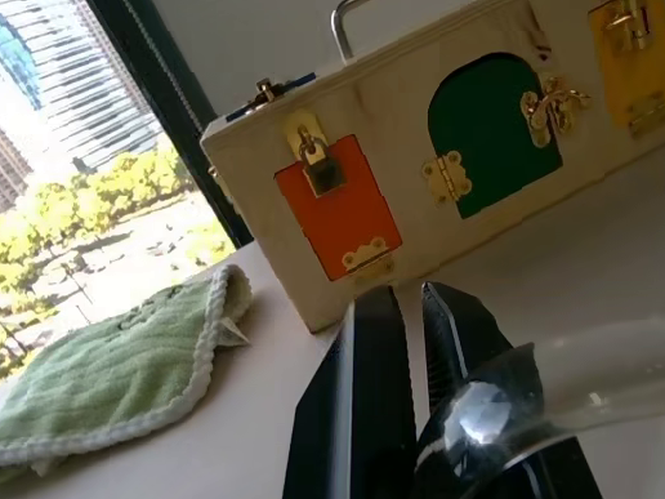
Along the optical axis, the spot at pixel (99,339) lies beyond the spot at pixel (364,392) by 11 in.
From where the picture was taken, the spot at pixel (590,8) is about 11 in away.
In the comparison between the spot at pixel (436,44) and the spot at pixel (587,166), the closer to the camera is the spot at pixel (436,44).
The distance separating the spot at pixel (436,44) and the spot at pixel (471,232) is roughly 4 in.
The estimated depth of the spot at pixel (471,232) from the camera is 11 in.
The estimated depth of the spot at pixel (558,106) from the camera is 11 in.
